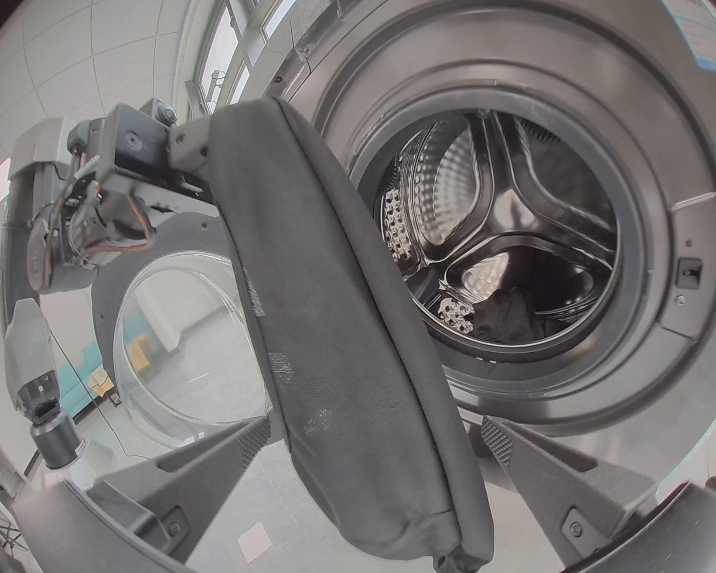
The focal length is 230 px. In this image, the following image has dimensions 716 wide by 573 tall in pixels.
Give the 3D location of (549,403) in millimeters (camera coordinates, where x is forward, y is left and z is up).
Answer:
(176, -207, -123)

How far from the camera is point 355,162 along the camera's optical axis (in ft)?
0.734

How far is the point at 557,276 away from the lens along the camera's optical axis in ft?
1.171

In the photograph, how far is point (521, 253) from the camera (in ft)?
1.279

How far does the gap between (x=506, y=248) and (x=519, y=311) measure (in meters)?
0.156

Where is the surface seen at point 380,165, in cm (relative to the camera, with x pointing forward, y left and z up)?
(23.1, -2.4, 13.2)

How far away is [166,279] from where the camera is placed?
0.260 metres

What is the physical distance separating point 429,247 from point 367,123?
40.2cm

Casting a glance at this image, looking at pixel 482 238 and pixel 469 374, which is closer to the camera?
pixel 469 374

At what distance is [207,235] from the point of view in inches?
10.86

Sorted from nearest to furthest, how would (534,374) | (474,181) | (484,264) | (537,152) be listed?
(534,374)
(537,152)
(474,181)
(484,264)

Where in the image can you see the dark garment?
[334, 320]

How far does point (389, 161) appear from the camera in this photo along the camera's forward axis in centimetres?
23.5

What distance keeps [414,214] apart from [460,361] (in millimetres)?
371

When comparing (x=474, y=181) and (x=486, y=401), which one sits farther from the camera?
(x=474, y=181)

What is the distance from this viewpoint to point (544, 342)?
22.8cm

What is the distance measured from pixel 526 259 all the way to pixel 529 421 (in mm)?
318

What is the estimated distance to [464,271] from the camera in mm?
515
